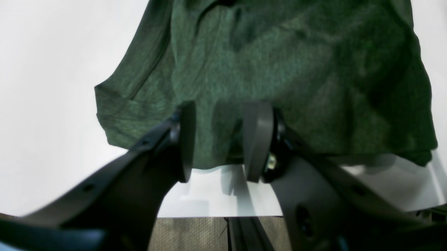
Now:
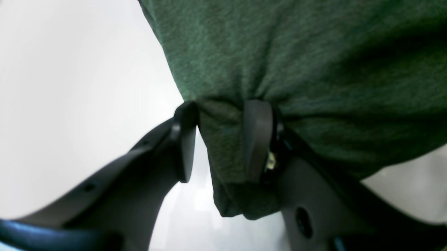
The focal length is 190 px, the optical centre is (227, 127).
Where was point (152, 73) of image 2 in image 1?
[119, 44]
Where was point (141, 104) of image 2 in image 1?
[104, 65]
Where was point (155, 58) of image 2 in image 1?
[125, 32]
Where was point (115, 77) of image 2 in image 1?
[85, 38]
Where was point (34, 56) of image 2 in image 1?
out of view
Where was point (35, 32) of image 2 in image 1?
out of view
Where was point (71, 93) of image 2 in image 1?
[36, 41]
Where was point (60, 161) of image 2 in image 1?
[9, 99]
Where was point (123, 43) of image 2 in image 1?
[99, 13]
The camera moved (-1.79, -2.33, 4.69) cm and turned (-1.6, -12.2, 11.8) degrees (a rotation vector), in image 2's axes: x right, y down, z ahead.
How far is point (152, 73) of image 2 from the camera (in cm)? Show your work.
In image 1: (119, 44)
Lens distortion: small
Without the rotation = (119, 44) rotated by (1.6, 12.2, -11.8) degrees = (153, 64)
Disparity in y = 64 - 73 = -9 px, too small to triangulate
Estimated depth: about 14.3 cm
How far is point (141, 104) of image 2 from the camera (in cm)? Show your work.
In image 1: (104, 65)
Lens distortion: small
Without the rotation = (104, 65) rotated by (1.6, 12.2, -11.8) degrees = (145, 86)
Disparity in y = 86 - 104 = -18 px
Pixels from centre = 86 - 127 = -41 px
Depth = (focal length * move down - pixels from centre * move ahead) / disparity = (190 * (-2.33) - (-41) * 4.69) / (-18) = (-442.7 - (-192.29)) / (-18) = -250.41 / (-18) = 13.9 cm
